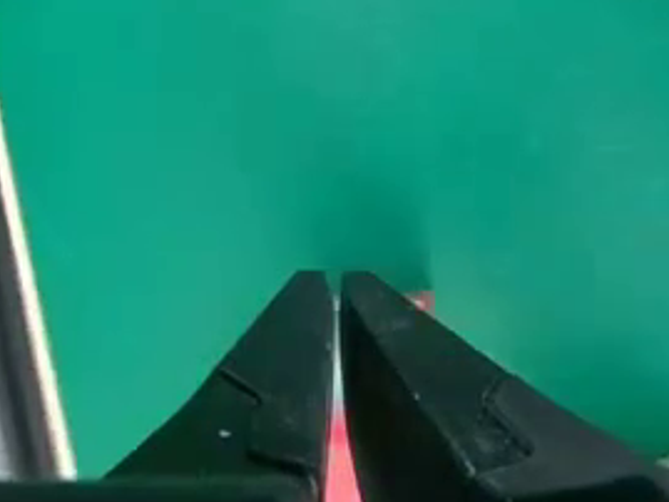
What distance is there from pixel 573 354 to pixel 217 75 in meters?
0.153

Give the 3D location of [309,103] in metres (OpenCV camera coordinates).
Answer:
(-0.009, -0.051, 0.277)

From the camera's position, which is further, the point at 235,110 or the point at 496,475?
the point at 235,110

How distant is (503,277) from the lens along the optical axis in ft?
0.917

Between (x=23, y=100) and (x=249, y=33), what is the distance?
0.289 feet

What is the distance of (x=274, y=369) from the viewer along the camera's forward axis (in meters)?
0.077

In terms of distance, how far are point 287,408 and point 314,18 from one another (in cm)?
22.3

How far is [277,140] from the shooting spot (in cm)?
28.0

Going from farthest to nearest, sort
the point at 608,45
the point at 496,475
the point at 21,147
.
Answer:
the point at 21,147
the point at 608,45
the point at 496,475

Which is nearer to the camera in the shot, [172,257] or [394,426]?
[394,426]

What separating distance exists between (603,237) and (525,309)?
3.5 cm

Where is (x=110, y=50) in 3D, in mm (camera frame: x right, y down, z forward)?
(-80, -72, 280)

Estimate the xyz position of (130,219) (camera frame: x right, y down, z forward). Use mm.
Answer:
(-74, -11, 288)

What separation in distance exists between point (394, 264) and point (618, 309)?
7.5 centimetres

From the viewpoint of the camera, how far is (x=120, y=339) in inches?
11.61

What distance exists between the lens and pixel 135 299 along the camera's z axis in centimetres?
29.2

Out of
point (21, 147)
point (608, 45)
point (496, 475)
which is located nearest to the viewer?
point (496, 475)

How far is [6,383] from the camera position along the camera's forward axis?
301 millimetres

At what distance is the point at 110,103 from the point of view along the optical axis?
11.14 inches

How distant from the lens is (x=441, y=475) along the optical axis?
66 millimetres

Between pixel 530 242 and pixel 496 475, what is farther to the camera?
pixel 530 242

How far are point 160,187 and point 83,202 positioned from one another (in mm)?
30

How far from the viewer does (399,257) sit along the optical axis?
282mm
